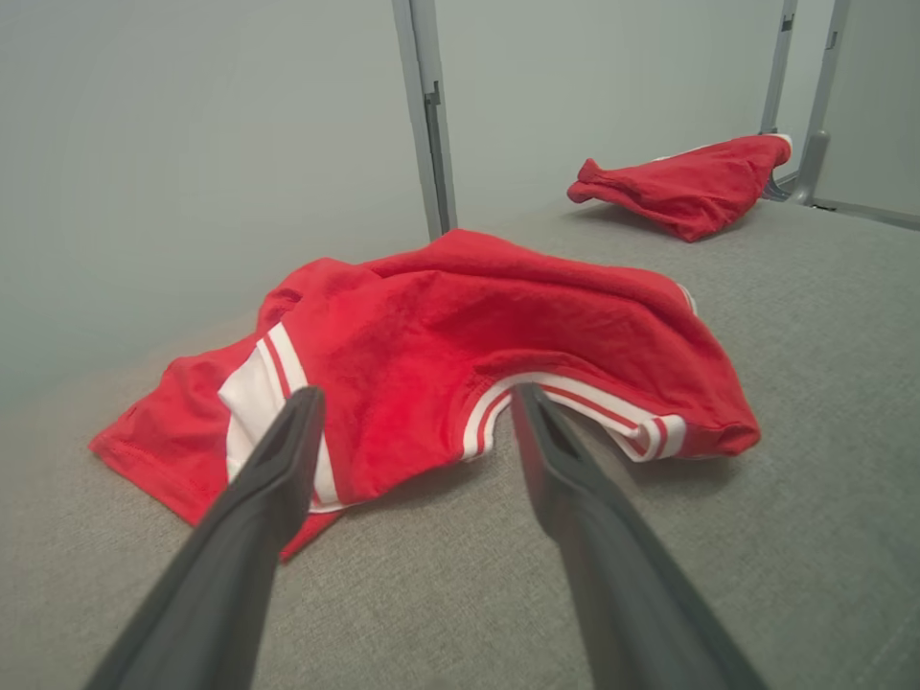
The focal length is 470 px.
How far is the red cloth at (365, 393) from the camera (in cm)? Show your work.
True size ≈ 32.5 cm
Edges: (100, 455), (697, 317)
Apparent size = √((697 − 100)² + (455 − 317)²) = 613 px
Distance = focal length × true size / apparent size = 470 × 32.5 / 613 = 24.9 cm
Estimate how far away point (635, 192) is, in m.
0.431
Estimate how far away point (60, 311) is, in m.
0.615
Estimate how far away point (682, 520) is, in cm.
20.1
